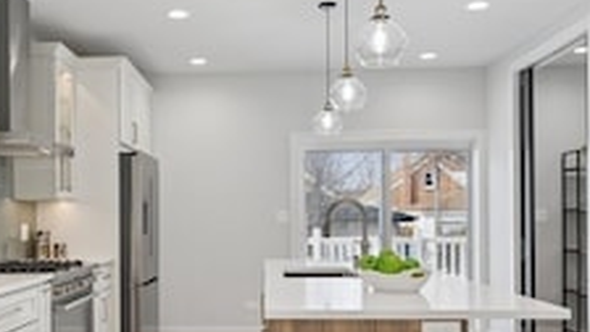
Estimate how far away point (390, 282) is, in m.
2.549
